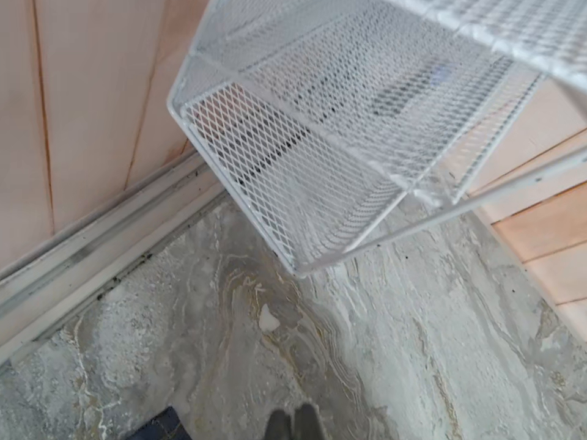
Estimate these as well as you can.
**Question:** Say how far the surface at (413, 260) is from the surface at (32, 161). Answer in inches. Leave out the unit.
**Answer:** 14.3

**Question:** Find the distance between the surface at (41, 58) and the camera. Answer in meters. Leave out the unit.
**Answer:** 0.174

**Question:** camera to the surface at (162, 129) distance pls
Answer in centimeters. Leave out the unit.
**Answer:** 33.0

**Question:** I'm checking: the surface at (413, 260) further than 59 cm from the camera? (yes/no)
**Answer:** no

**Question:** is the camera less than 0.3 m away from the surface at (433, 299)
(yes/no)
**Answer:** no

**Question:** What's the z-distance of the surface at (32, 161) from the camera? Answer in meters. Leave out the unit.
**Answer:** 0.235

